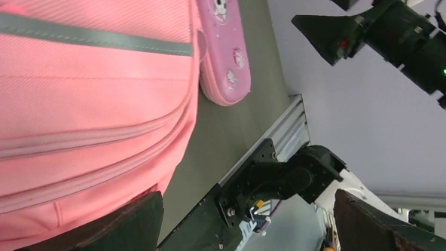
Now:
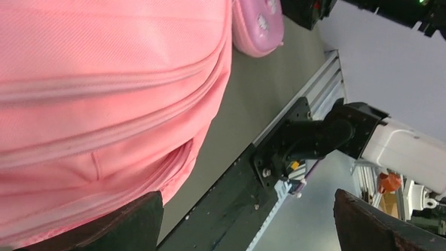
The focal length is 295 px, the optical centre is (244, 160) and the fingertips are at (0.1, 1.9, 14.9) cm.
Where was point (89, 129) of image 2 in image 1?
[53, 180]
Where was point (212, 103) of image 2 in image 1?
[177, 150]
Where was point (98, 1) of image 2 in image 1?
[72, 65]
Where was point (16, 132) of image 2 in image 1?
out of view
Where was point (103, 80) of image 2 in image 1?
[72, 137]
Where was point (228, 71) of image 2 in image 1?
[194, 120]
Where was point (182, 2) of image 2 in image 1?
[151, 64]
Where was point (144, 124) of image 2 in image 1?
[109, 173]
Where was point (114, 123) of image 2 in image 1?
[79, 174]
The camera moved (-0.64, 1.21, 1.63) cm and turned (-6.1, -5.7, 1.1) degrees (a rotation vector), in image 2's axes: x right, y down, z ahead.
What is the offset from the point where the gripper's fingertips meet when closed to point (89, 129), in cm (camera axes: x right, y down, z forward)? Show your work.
Match in image 1: (53, 180)
Lens distortion: small
Without the rotation = (53, 180) rotated by (6.1, 5.7, -1.1) degrees = (93, 151)
Disparity in y = 151 - 129 = 22 px
Pixels from centre = 151 - 160 = -9 px
Depth = (focal length · move down - pixels from centre · move ahead) / disparity = (295 · 1.21 - (-9) · 1.63) / 22 = (356.95 - (-14.67)) / 22 = 371.62 / 22 = 16.9 cm
Right of the camera = (x - centre x) · depth / focal length = (89 - 244) · 16.9 / 295 = -8.9 cm
Down from the camera = (y - centre y) · depth / focal length = (129 - 160) · 16.9 / 295 = -1.8 cm
From the fingertips = (right, down, depth) - fingertips = (-8.9, -1.8, 16.9) - (0.1, 1.9, 14.9) = (-9.0, -3.7, 2.0) cm
Between the fingers? no
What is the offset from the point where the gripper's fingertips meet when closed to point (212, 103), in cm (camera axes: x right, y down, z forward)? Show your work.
Match in image 1: (177, 150)
Lens distortion: small
Without the rotation = (177, 150) rotated by (6.1, 5.7, -1.1) degrees = (206, 120)
Disparity in y = 120 - 103 = 17 px
Pixels from centre = 120 - 160 = -40 px
Depth = (focal length · move down - pixels from centre · move ahead) / disparity = (295 · 1.21 - (-40) · 1.63) / 17 = (356.95 - (-65.2)) / 17 = 422.15 / 17 = 24.8 cm
Right of the camera = (x - centre x) · depth / focal length = (212 - 244) · 24.8 / 295 = -2.7 cm
Down from the camera = (y - centre y) · depth / focal length = (103 - 160) · 24.8 / 295 = -4.8 cm
From the fingertips = (right, down, depth) - fingertips = (-2.7, -4.8, 24.8) - (0.1, 1.9, 14.9) = (-2.8, -6.7, 9.9) cm
Between the fingers? no
